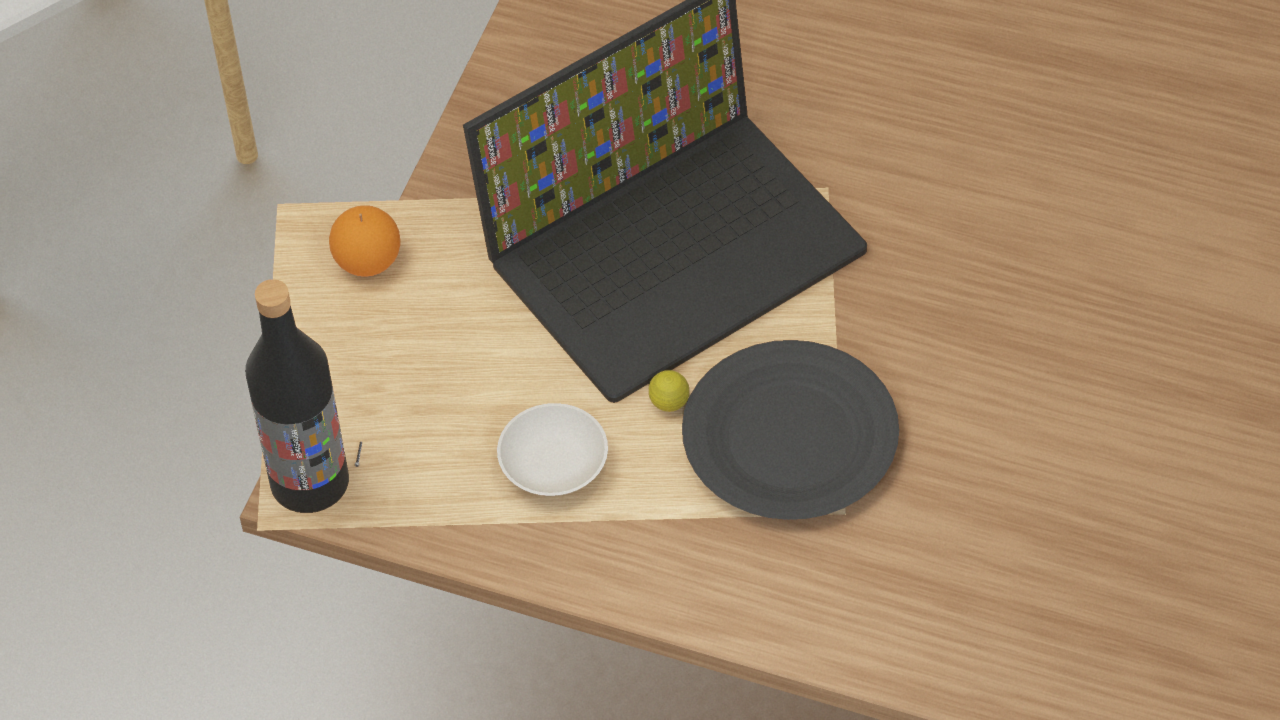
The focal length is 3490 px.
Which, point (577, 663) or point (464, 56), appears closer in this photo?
point (577, 663)

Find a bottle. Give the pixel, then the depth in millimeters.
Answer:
(295, 408), 3168 millimeters

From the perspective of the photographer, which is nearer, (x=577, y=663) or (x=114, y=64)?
(x=577, y=663)

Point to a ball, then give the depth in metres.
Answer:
[669,391], 3.333 metres

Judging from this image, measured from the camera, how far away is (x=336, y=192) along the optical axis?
444.2cm

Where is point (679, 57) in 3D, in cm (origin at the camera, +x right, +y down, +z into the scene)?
(3.9, -29.8, 343.5)

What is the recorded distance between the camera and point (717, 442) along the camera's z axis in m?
3.330

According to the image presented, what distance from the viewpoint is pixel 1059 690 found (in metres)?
3.171

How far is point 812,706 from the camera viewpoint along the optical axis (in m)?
3.986

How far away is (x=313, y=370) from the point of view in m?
3.157

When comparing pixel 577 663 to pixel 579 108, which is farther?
pixel 577 663

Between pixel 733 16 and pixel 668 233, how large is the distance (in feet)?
0.736

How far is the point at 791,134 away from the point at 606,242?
0.776 feet

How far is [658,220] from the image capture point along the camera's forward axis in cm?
348.1

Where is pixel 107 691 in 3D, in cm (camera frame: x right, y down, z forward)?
(-61.5, 38.3, 402.9)

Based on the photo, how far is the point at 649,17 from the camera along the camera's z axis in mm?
3654

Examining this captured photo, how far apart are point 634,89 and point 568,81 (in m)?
0.091

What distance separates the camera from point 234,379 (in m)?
4.279

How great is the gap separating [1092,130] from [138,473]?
4.280 feet
